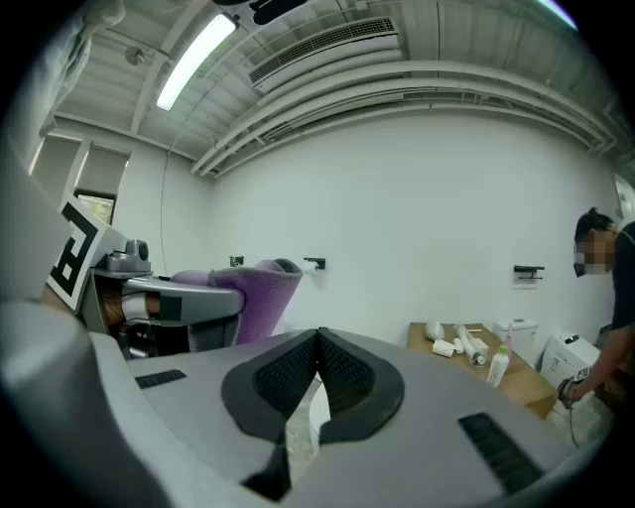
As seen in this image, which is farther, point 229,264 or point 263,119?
point 229,264

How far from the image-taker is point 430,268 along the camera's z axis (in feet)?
3.02

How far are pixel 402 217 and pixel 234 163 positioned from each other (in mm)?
2492

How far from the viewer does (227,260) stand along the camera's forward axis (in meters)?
1.96

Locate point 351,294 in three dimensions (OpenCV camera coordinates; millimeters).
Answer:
(277, 325, 1169)

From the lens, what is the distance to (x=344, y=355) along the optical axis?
7.6 cm

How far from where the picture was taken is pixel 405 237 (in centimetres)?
101.2

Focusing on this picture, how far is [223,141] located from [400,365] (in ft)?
7.44

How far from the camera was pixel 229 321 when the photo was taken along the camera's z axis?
0.438ft

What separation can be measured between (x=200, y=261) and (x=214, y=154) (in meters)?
1.78

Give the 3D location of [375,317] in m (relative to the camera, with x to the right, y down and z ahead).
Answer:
(0.451, 0.490, 1.071)

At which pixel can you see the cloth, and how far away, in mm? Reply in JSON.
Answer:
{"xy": [257, 293], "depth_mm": 148}

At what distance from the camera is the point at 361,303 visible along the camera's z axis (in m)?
1.13

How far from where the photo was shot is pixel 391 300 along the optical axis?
1.03 m

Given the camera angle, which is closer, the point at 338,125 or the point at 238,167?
the point at 338,125

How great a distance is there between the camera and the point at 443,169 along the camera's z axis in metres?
0.88

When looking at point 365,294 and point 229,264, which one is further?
point 229,264

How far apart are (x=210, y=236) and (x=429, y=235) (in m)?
2.94
